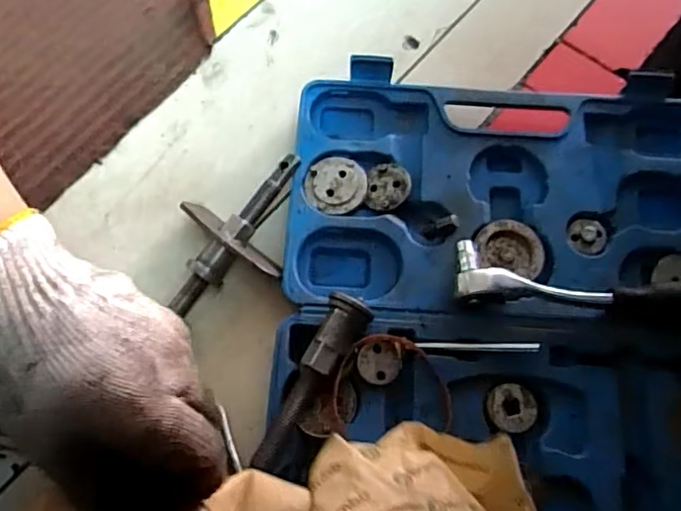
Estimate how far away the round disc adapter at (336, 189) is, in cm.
49.2
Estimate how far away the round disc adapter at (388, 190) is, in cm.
49.3
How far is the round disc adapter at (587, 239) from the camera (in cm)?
47.7
